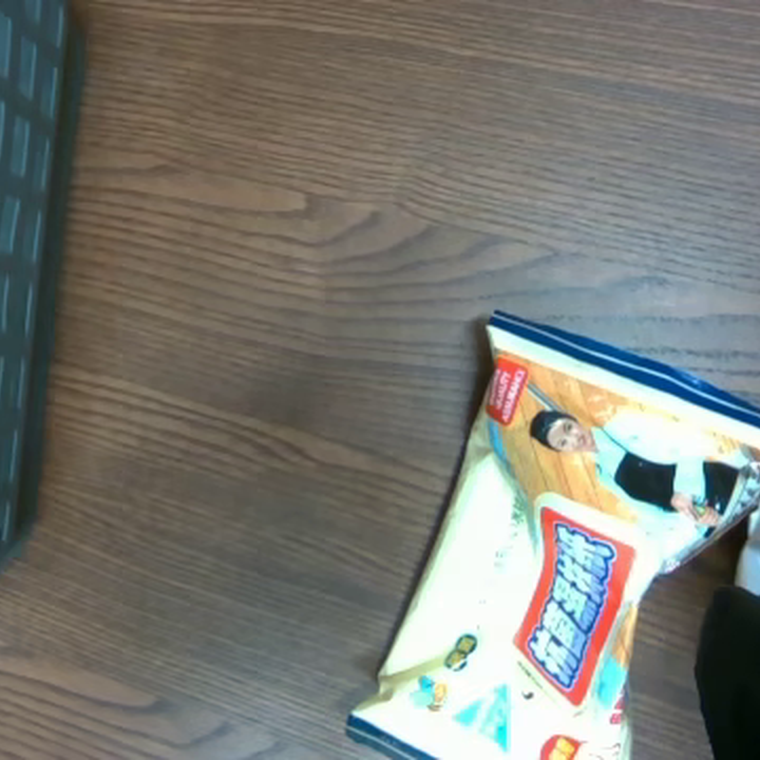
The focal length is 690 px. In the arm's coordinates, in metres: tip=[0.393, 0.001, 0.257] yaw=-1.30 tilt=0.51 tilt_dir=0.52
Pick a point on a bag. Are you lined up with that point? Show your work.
Bag: pixel (623, 463)
Going straight down, the gripper lands at: (392, 468)
Error right in the picture ≈ 0.099 m
Error up in the picture ≈ 0.010 m
Picture right, in the arm's axes = (cos(yaw), sin(yaw)) = (cos(-1.30), sin(-1.30)) = (0.267, -0.964)
Picture up, in the arm's axes = (-sin(yaw), cos(yaw)) = (0.964, 0.267)
Move = error right * picture right + error up * picture up = 0.099 * (0.267, -0.964) + 0.010 * (0.964, 0.267) = (0.036, -0.093) m
New position = tip + move = (0.393, 0.001) + (0.036, -0.093) = (0.429, -0.092) m
Distance to move = sqrt(0.036^2 + (-0.093)^2) = 0.100 m
Lined up (within 0.02 m)? 0.100 >= 0.02, so no
